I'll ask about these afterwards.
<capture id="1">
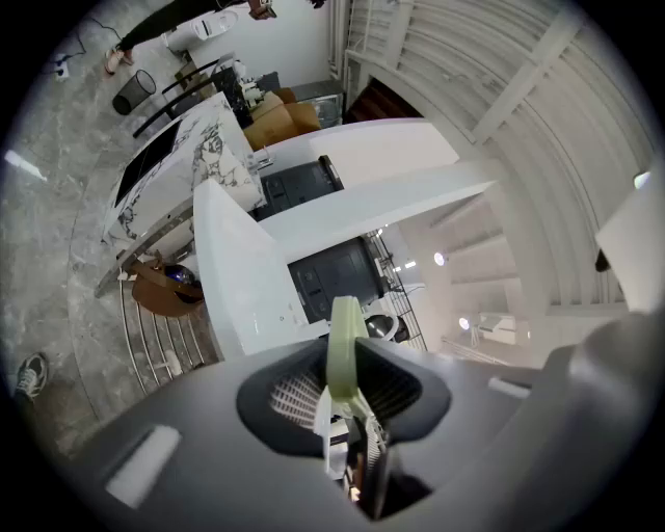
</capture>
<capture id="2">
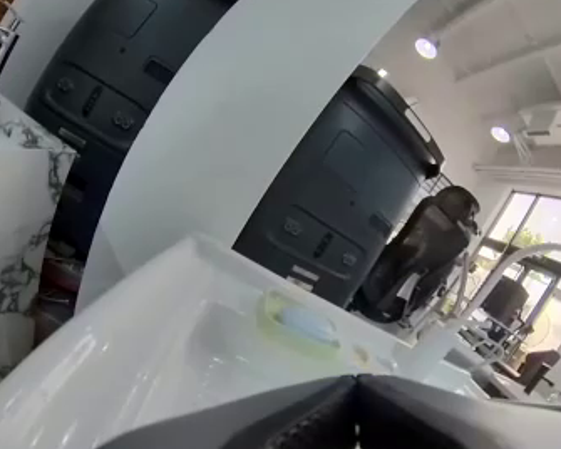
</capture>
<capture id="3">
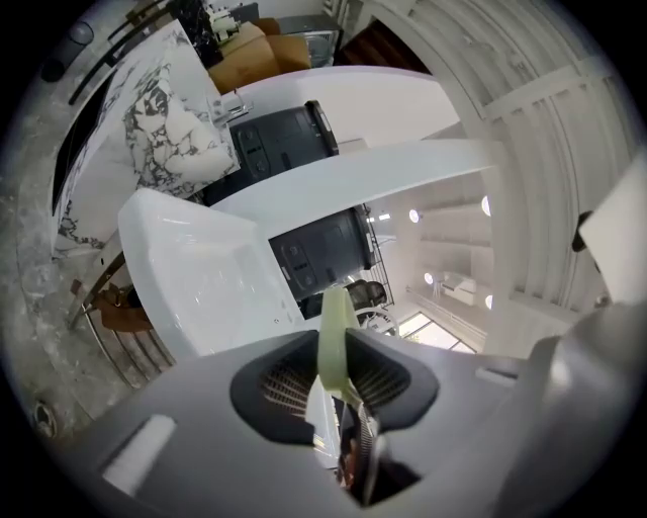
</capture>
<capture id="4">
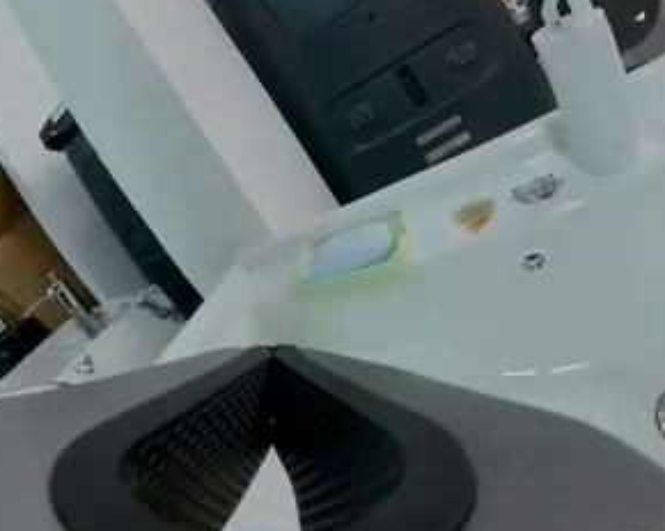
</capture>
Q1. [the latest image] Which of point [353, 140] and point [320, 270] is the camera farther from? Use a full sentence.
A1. Between point [353, 140] and point [320, 270], the object deeper in the scene is point [353, 140].

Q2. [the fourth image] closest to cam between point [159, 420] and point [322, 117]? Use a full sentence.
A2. Between point [159, 420] and point [322, 117], the one more in the foreground is point [159, 420].

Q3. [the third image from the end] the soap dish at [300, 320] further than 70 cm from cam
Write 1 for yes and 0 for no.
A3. 0

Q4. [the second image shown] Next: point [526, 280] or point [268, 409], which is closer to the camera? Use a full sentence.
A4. Point [526, 280] and point [268, 409] differ in depth, and the closer of them is point [268, 409].

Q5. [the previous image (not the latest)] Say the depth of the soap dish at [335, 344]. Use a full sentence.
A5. In camera coordinates, the soap dish at [335, 344] has a depth of 9.7 cm.

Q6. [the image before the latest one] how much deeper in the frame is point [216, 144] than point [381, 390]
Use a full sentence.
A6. Point [216, 144] sits deeper in the scene than point [381, 390], by 25.6 cm.

